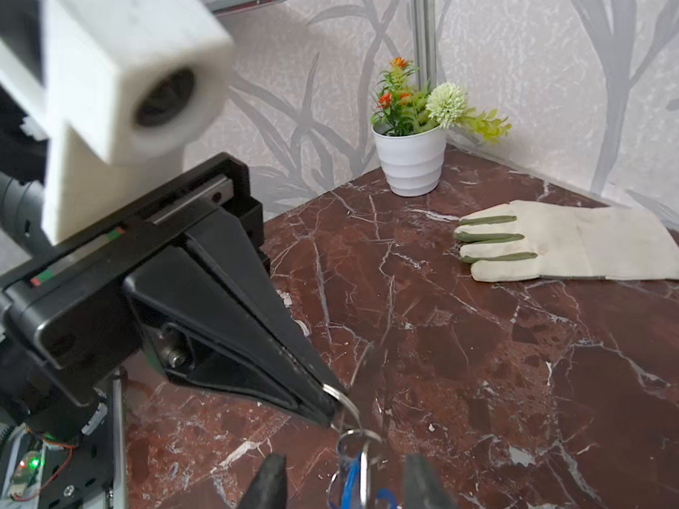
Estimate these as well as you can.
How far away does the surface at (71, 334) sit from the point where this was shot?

11.3 cm

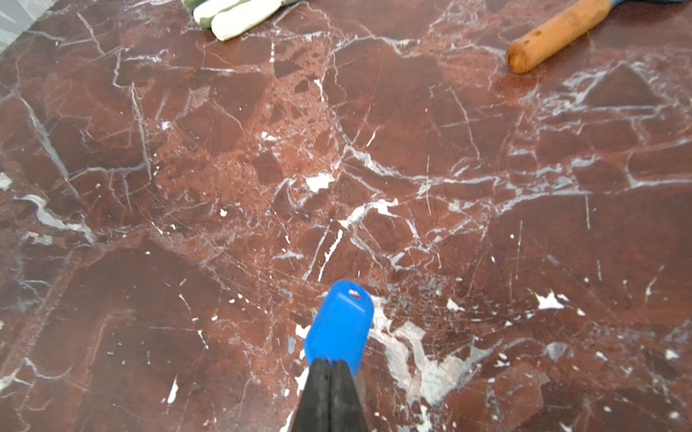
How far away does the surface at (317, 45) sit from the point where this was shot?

29.3 cm

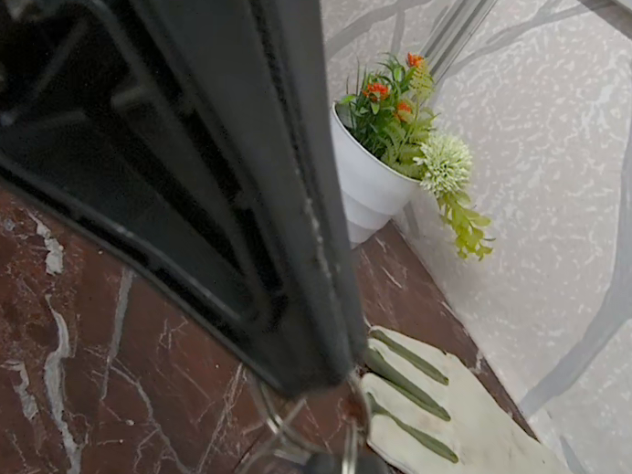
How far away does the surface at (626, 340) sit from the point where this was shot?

64.5 cm

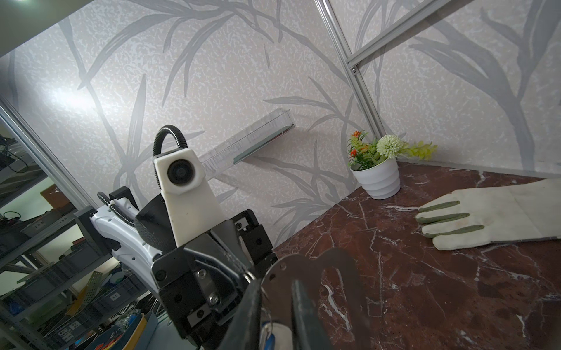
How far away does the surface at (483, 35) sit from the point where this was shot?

39.6 cm

